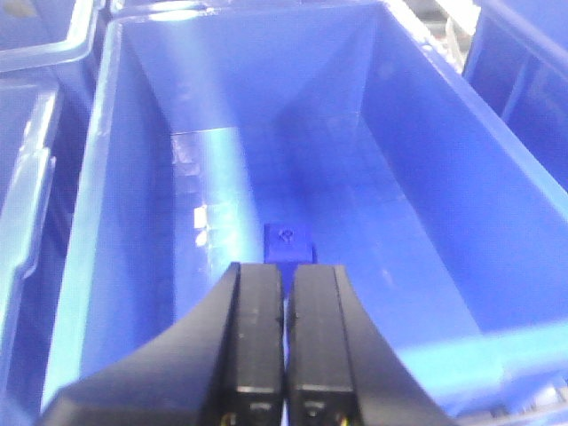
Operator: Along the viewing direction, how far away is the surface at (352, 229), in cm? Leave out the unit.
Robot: 50.6
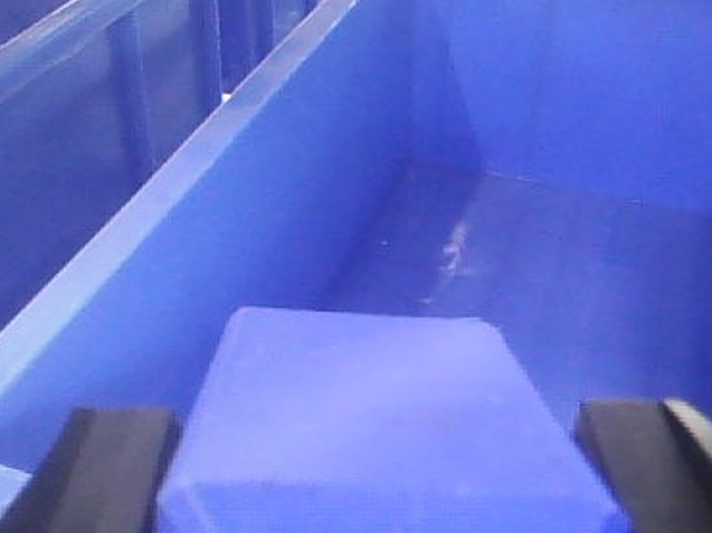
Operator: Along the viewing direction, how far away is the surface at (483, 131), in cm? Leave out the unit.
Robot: 65.4
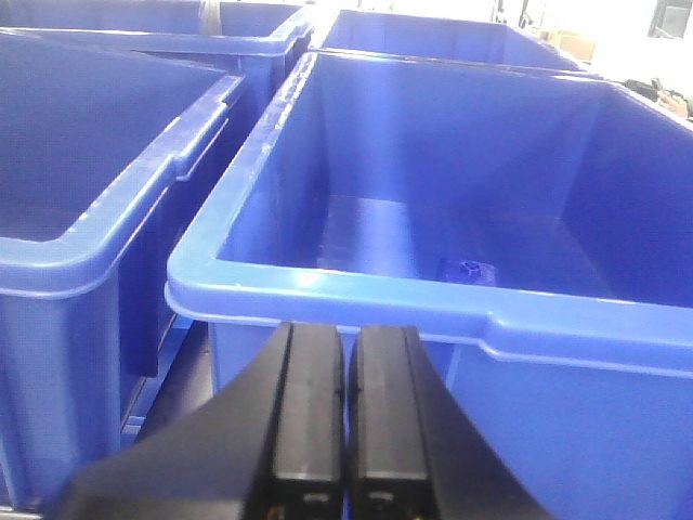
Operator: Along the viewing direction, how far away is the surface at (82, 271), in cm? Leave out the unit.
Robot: 20.4
